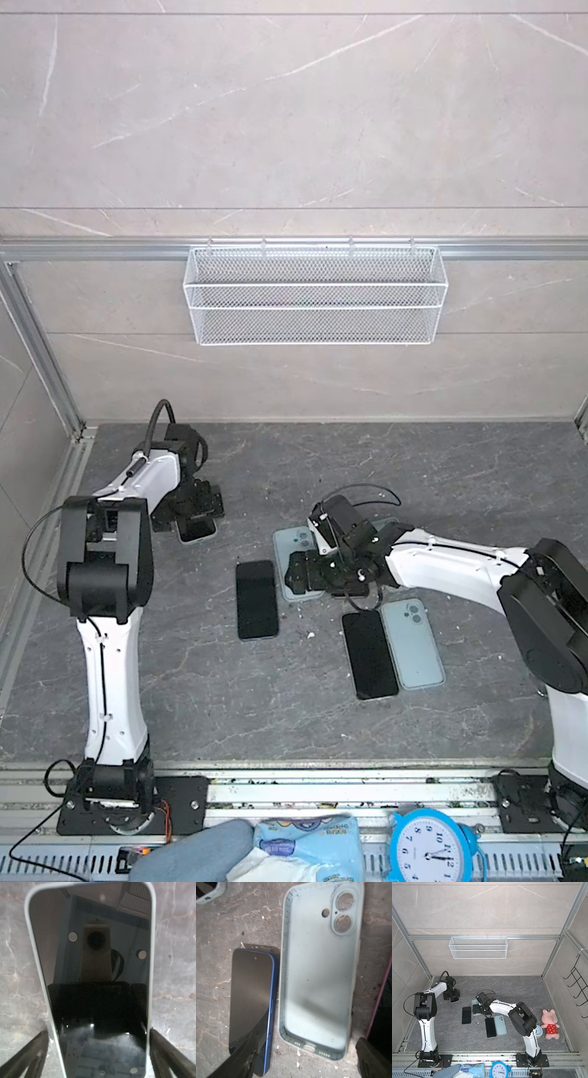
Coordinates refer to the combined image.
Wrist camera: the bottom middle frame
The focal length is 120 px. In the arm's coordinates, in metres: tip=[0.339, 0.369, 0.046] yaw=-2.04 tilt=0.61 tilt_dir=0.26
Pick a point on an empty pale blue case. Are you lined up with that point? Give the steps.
Empty pale blue case: pixel (319, 971)
Going straight down, the gripper lands at: (318, 1026)
Error right in the picture ~ 0.001 m
Error up in the picture ~ 0.052 m
Picture right, in the arm's axes = (cos(yaw), sin(yaw)) = (cos(-2.04), sin(-2.04)) = (-0.452, -0.892)
Picture up, in the arm's axes = (-sin(yaw), cos(yaw)) = (0.892, -0.452)
Move = error right * picture right + error up * picture up = 0.001 * (-0.452, -0.892) + 0.052 * (0.892, -0.452) = (0.046, -0.024) m
Target = tip + move = (0.339, 0.369) + (0.046, -0.024) = (0.385, 0.345) m
Distance to move = sqrt(0.046**2 + (-0.024)**2) = 0.052 m
Lined up (within 0.02 m)? 0.052 >= 0.02, so no
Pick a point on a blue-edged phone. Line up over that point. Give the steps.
Blue-edged phone: pixel (253, 1000)
Going straight down, the gripper lands at: (318, 1026)
Error right in the picture ~ -0.084 m
Error up in the picture ~ 0.018 m
Picture right, in the arm's axes = (cos(yaw), sin(yaw)) = (cos(-2.04), sin(-2.04)) = (-0.452, -0.892)
Picture up, in the arm's axes = (-sin(yaw), cos(yaw)) = (0.892, -0.452)
Move = error right * picture right + error up * picture up = -0.084 * (-0.452, -0.892) + 0.018 * (0.892, -0.452) = (0.054, 0.067) m
Target = tip + move = (0.339, 0.369) + (0.054, 0.067) = (0.393, 0.436) m
Distance to move = sqrt(0.054**2 + 0.067**2) = 0.086 m
Lined up before moving (within 0.02 m)? 0.086 >= 0.02, so no
